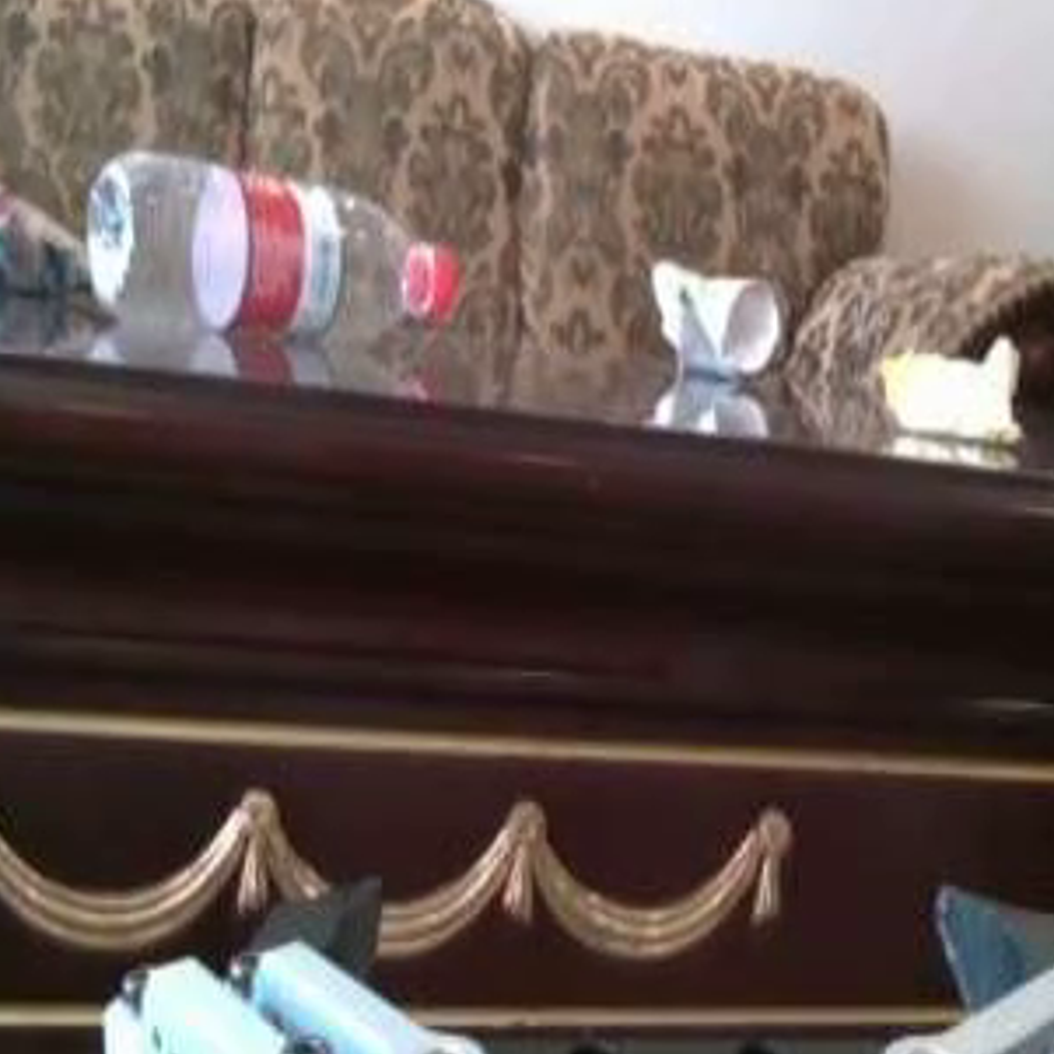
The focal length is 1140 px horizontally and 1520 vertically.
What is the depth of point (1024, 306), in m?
1.780
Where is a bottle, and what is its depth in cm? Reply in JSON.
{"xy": [201, 250], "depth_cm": 60.3}
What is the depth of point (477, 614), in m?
0.459
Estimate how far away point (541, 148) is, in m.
2.279
